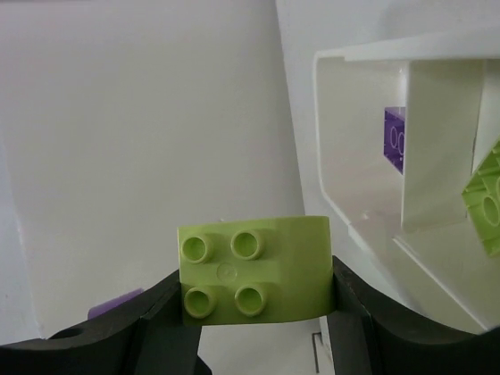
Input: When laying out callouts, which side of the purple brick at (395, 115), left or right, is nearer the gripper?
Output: Left
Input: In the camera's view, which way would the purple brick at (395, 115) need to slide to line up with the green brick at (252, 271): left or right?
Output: Left
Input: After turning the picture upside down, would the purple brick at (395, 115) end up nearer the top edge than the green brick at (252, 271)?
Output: No
